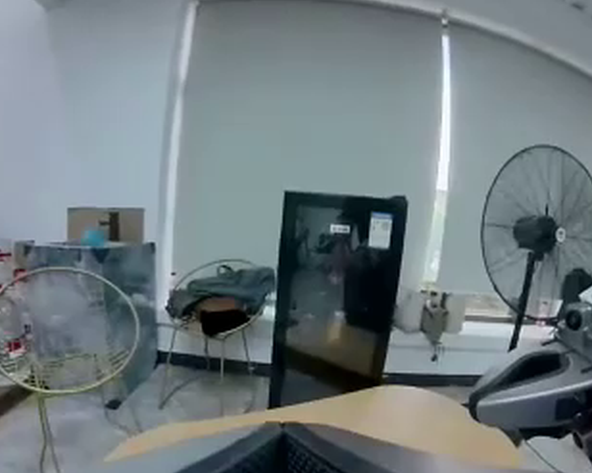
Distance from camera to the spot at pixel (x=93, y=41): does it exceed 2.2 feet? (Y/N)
Y.
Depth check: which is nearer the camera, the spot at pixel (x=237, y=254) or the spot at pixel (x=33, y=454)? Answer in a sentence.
Weighing the spot at pixel (x=237, y=254) against the spot at pixel (x=33, y=454) for camera distance, the nearer is the spot at pixel (x=33, y=454).
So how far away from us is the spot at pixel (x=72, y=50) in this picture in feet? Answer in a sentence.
The spot at pixel (x=72, y=50) is at a depth of 5.4 feet.
